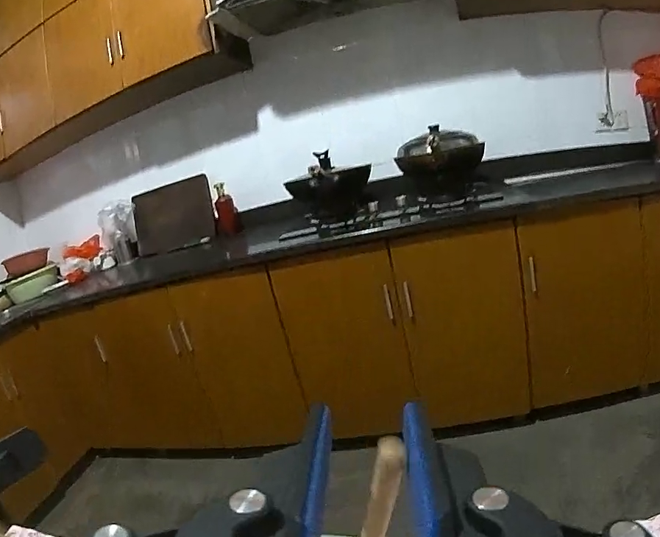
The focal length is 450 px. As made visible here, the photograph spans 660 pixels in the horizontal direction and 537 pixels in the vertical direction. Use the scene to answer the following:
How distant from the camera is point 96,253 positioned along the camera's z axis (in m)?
2.093

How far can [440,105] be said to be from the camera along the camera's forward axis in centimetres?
170.7

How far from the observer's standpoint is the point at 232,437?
160.8 centimetres

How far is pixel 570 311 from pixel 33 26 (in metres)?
2.508

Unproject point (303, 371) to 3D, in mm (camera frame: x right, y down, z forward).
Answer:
(-90, 339, 1470)

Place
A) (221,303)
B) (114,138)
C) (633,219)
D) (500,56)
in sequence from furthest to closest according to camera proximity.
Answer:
(114,138)
(500,56)
(221,303)
(633,219)

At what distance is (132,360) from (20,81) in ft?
4.667

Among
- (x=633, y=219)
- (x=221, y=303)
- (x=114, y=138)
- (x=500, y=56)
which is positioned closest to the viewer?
(x=633, y=219)

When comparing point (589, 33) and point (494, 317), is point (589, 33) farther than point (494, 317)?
Yes

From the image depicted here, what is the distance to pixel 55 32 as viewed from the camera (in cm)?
153.8

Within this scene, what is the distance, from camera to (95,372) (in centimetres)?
165.8

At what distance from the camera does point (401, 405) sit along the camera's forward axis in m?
1.441

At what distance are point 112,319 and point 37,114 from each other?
3.388ft

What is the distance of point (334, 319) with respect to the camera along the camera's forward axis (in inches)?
55.07

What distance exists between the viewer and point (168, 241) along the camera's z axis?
199.6 centimetres

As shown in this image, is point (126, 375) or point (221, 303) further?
point (126, 375)

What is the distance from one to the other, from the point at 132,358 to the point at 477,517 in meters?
1.740

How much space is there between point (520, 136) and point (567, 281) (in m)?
0.726

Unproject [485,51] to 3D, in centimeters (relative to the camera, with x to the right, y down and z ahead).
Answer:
(60.9, -89.4, 161.7)

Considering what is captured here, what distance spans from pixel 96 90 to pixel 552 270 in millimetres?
1812

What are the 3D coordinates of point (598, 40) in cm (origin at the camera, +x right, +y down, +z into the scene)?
(110.1, -99.5, 149.2)

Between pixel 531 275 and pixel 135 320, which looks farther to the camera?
pixel 135 320

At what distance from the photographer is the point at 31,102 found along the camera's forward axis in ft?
5.398
